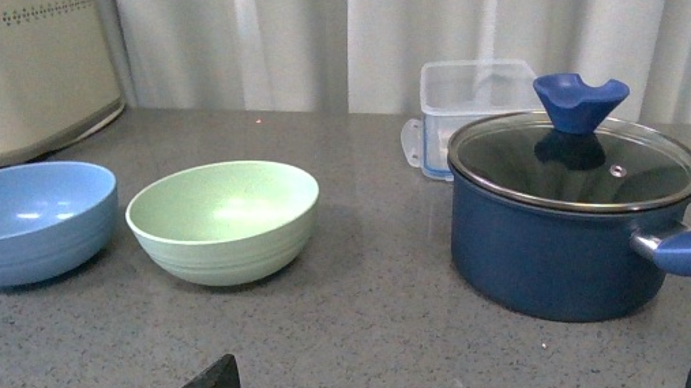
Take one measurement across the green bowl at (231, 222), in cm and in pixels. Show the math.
Physical span ≈ 12.2 cm
Edges: (128, 223), (314, 223)
Span in pixels = 314 - 128 = 186 px
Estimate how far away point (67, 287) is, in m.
0.385
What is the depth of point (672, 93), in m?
0.712
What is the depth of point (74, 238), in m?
0.367
